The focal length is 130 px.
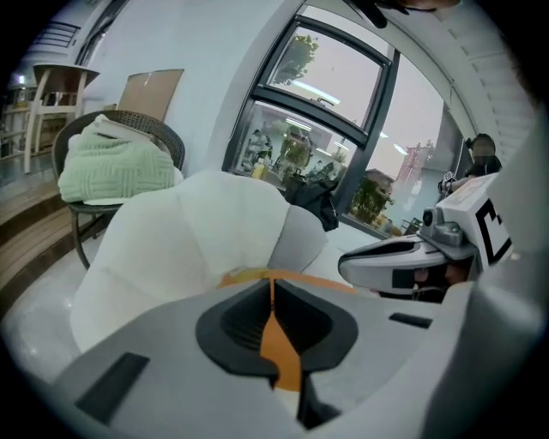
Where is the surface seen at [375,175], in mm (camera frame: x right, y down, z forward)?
(866, -367, 916)

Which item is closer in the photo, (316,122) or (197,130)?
(197,130)

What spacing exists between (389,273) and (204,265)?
0.425 meters

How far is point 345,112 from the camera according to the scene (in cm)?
71.5

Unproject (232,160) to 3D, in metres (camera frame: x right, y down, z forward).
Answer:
(-0.315, -0.437, 0.914)

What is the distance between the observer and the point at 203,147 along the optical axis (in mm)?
566

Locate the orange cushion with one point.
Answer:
(279,339)

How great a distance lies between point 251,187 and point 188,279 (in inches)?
15.01

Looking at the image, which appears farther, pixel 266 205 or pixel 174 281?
pixel 266 205

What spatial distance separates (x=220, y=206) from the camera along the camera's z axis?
0.407m

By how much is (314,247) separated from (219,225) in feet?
1.344

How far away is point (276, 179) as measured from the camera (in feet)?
3.333

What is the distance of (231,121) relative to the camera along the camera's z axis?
65.3cm

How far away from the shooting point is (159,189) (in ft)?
0.961

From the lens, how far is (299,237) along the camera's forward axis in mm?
551

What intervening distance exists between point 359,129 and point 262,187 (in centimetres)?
85.6

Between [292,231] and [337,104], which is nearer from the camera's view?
[292,231]

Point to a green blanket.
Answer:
(117, 163)

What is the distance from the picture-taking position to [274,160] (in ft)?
3.136
